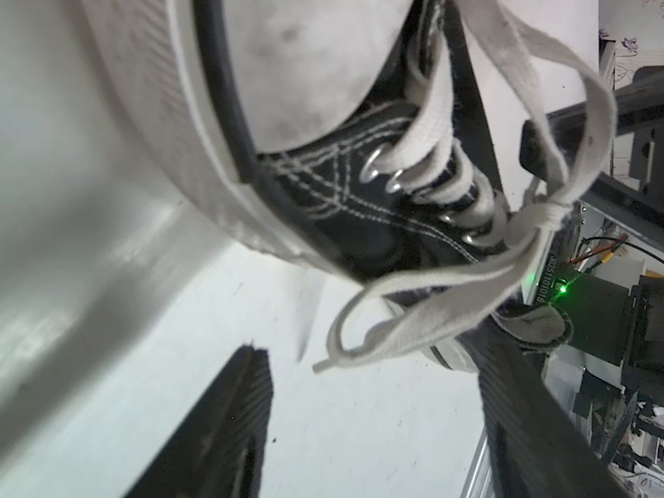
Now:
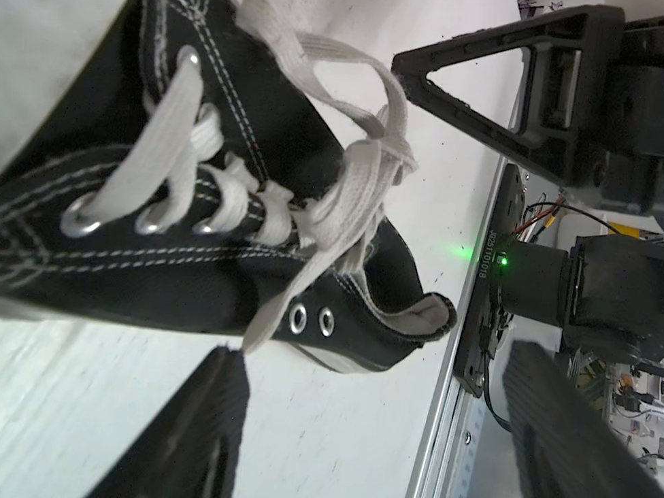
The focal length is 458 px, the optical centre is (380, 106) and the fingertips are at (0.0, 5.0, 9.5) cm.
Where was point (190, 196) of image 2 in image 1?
[444, 162]
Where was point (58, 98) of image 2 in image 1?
[390, 48]
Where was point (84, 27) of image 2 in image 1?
out of view
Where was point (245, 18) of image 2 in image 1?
[463, 3]
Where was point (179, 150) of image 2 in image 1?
[446, 116]
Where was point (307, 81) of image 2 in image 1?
[513, 74]
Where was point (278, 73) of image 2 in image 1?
[468, 61]
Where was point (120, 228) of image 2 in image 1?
[382, 182]
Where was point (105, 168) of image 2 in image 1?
[404, 121]
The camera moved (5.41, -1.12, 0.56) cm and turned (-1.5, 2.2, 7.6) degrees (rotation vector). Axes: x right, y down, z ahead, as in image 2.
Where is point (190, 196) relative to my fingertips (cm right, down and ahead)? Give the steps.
In image 1: (444, 162)
Lens distortion: small
Corrected for the turn = (444, 162) rotated by (1.5, -2.2, -7.6) degrees = (432, 142)
Shift in x = 432 - 190 = 242 px
Pixels from centre = 432 - 380 = 52 px
Depth = (focal length × move right - pixels from centre × move ahead) / shift = (458 × 5.41 - 52 × 0.56) / 242 = (2477.78 - 29.12) / 242 = 2448.66 / 242 = 10.1 cm
Right of the camera = (x - centre x) × depth / focal length = (190 - 380) × 10.1 / 458 = -4.2 cm
Down from the camera = (y - centre y) × depth / focal length = (196 - 106) × 10.1 / 458 = 2.0 cm
From the fingertips = (right, down, depth) - fingertips = (-4.2, 2.0, 10.1) - (0.0, 5.0, 9.5) = (-4.2, -3.0, 0.6) cm
Between the fingers? no
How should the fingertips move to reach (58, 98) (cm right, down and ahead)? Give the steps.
In image 1: (390, 48)
Lens distortion: small
Corrected for the turn = (390, 48) rotated by (1.5, -2.2, -7.6) degrees = (364, 36)
Shift in x = 364 - 58 = 306 px
Pixels from centre = 364 - 380 = -16 px
Depth = (focal length × move right - pixels from centre × move ahead) / shift = (458 × 5.41 - (-16) × 0.56) / 306 = (2477.78 - (-8.96)) / 306 = 2486.74 / 306 = 8.1 cm
Right of the camera = (x - centre x) × depth / focal length = (58 - 380) × 8.1 / 458 = -5.7 cm
Down from the camera = (y - centre y) × depth / focal length = (98 - 106) × 8.1 / 458 = -0.1 cm
From the fingertips = (right, down, depth) - fingertips = (-5.7, -0.1, 8.1) - (0.0, 5.0, 9.5) = (-5.7, -5.1, -1.4) cm
Between the fingers? no
